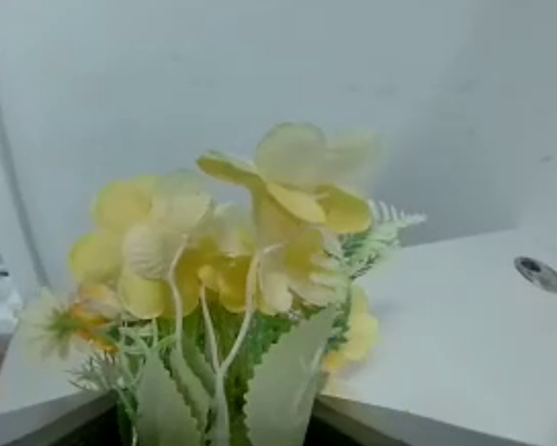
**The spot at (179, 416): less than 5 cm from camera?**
no

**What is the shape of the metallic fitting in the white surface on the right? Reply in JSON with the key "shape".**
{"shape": "round"}

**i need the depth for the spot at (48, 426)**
Close to 6 cm.

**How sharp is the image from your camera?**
Soft and slightly blurry

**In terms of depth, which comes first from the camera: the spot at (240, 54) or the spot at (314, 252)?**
The spot at (314, 252) is the nearer one.

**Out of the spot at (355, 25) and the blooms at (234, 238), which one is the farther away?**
I think the spot at (355, 25).

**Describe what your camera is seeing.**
A bunch of yellow, artificial-looking flowers with green leaves is close to the camera, in front of a white surface and a pale wall.

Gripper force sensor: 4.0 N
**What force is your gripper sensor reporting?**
My gripper force sensor reads 4.0 N.

